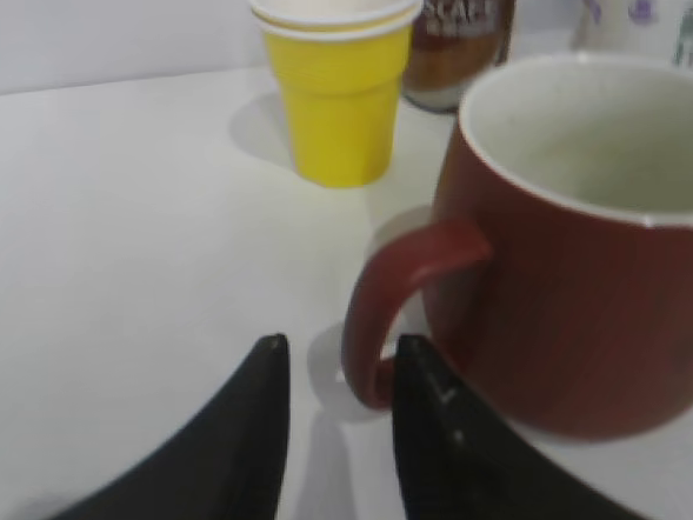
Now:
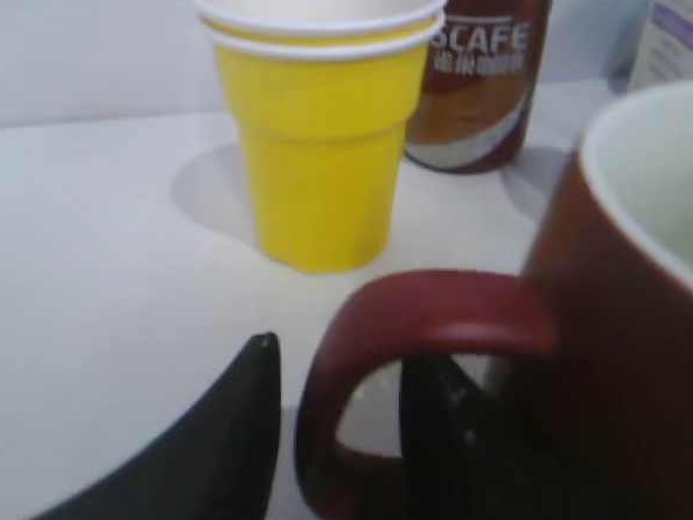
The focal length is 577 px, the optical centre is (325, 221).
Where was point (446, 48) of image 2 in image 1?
[435, 17]
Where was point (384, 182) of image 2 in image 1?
[383, 122]
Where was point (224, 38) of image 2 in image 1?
[271, 27]
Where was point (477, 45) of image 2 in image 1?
[457, 14]
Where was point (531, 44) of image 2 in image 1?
[500, 11]
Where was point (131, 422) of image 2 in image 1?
[220, 278]
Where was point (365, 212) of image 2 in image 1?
[370, 143]
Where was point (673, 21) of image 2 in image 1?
[590, 0]
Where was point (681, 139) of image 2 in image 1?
[544, 94]
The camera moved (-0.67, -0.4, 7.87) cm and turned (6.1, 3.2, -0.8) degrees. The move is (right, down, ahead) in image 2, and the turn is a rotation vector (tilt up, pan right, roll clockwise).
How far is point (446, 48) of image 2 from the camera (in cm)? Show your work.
Same point in image 1: (435, 17)
Lens distortion: small
Without the rotation = (435, 17) rotated by (-6.1, -3.2, 0.8) degrees = (401, 87)
Shift in x = 401 - 446 = -45 px
Pixels from centre = 401 - 325 = 76 px
Depth = (focal length × move right - pixels from centre × move ahead) / shift = (577 × (-0.67) - 76 × 7.87) / (-45) = (-386.59 - 598.12) / (-45) = -984.71 / (-45) = 21.9 cm
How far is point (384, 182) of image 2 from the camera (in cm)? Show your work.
Same point in image 1: (383, 122)
Lens distortion: small
Without the rotation = (383, 122) rotated by (-6.1, -3.2, 0.8) degrees = (351, 185)
Shift in x = 351 - 384 = -33 px
Pixels from centre = 351 - 325 = 26 px
Depth = (focal length × move right - pixels from centre × move ahead) / shift = (577 × (-0.67) - 26 × 7.87) / (-33) = (-386.59 - 204.62) / (-33) = -591.21 / (-33) = 17.9 cm
